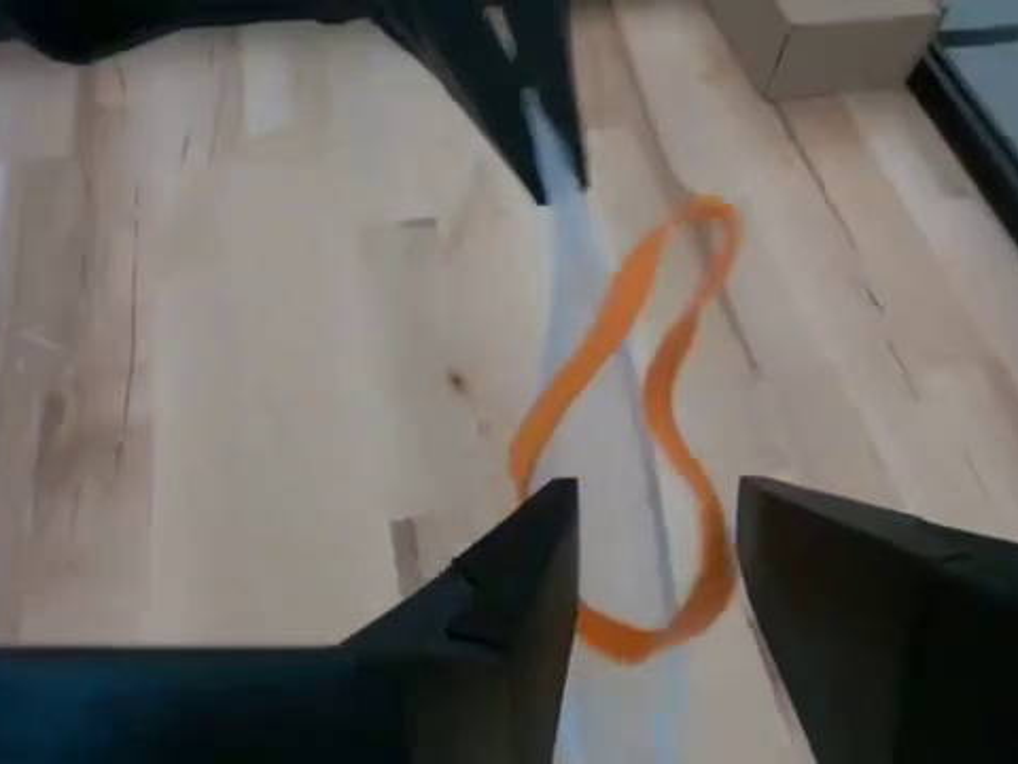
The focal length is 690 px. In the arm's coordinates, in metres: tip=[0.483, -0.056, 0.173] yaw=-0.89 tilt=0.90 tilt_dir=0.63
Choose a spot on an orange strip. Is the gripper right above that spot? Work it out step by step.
Orange strip: at (626, 644)
Going straight down, the gripper lands at: (590, 672)
Error right in the picture: about 0.014 m
Error up in the picture: about 0.011 m
Picture right, in the arm's axes = (cos(yaw), sin(yaw)) = (cos(-0.89), sin(-0.89)) = (0.629, -0.777)
Picture up, in the arm's axes = (-sin(yaw), cos(yaw)) = (0.777, 0.629)
Move = error right * picture right + error up * picture up = 0.014 * (0.629, -0.777) + 0.011 * (0.777, 0.629) = (0.017, -0.004) m
Target = tip + move = (0.483, -0.056) + (0.017, -0.004) = (0.500, -0.060) m
Distance to move = sqrt(0.017^2 + (-0.004)^2) = 0.017 m
Lined up (within 0.02 m)? 0.017 < 0.02, so yes
